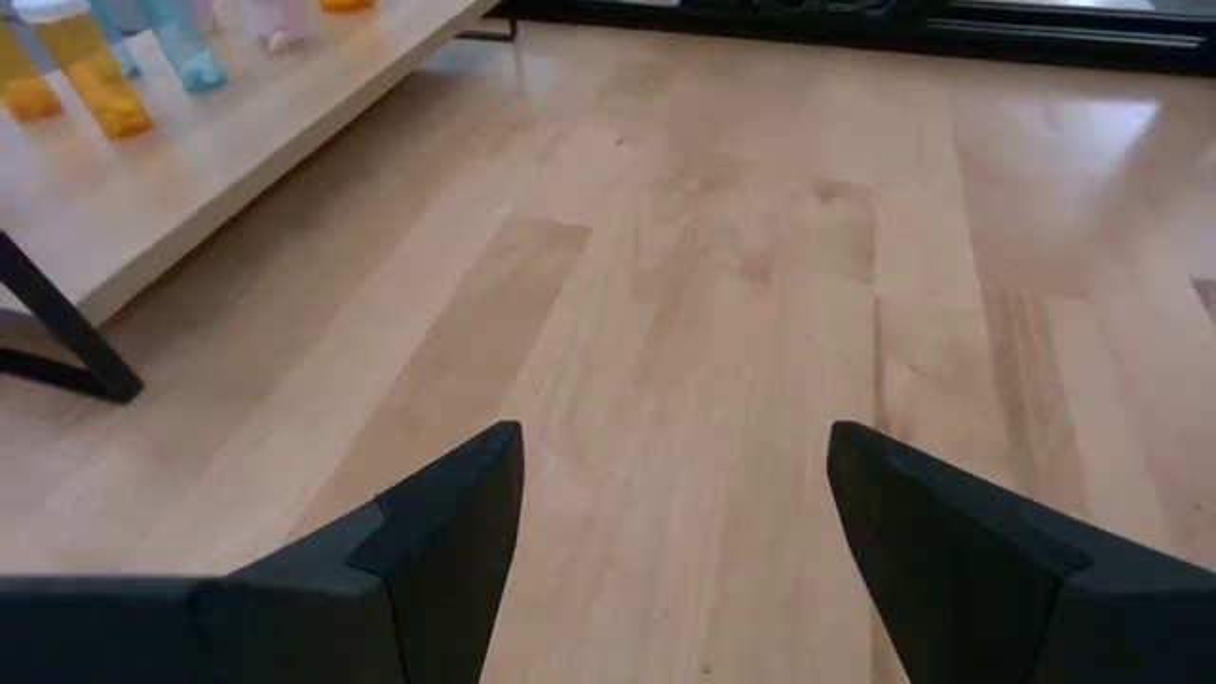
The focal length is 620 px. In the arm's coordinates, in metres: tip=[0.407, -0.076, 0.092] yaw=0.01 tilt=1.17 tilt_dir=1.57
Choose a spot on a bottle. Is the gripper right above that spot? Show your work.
Bottle: at (95, 65)
Going straight down, the gripper lands at: (640, 660)
Offset right in the image: about -0.255 m
Offset up in the image: about 0.236 m
Image right, in the arm's axes = (cos(yaw), sin(yaw)) = (cos(0.01), sin(0.01)) = (1.000, 0.010)
Image up, in the arm's axes = (-sin(yaw), cos(yaw)) = (-0.010, 1.000)
Move = offset right * image right + offset up * image up = -0.255 * (1.000, 0.010) + 0.236 * (-0.010, 1.000) = (-0.257, 0.233) m
New position = tip + move = (0.407, -0.076) + (-0.257, 0.233) = (0.150, 0.157) m
Distance to move = sqrt((-0.257)^2 + 0.233^2) = 0.347 m
Lined up (within 0.02 m)? 0.347 >= 0.02, so no
